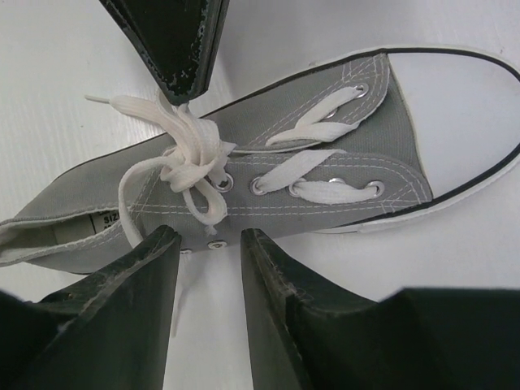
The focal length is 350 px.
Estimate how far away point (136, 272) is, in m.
0.09
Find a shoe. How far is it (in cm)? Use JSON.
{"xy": [366, 142], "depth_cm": 15.6}
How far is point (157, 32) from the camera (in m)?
0.12
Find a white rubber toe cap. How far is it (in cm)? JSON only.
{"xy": [463, 93], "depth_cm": 18.6}
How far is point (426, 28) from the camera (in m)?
0.19
